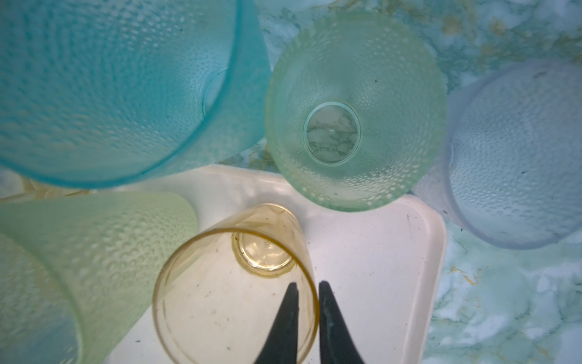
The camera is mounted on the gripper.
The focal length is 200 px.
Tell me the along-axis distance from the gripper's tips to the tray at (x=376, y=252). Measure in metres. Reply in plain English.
The gripper's remaining advance to be level with the tray at (x=376, y=252) is 0.061m.
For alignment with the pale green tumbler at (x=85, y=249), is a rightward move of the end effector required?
No
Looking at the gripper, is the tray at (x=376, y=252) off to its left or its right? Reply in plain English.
Horizontally, the tray at (x=376, y=252) is offset from the gripper to the right.
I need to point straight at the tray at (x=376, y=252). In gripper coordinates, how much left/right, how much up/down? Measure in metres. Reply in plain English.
The sideways and vertical offset from the gripper's axis to the tray at (x=376, y=252) is 0.060m right and 0.040m down.
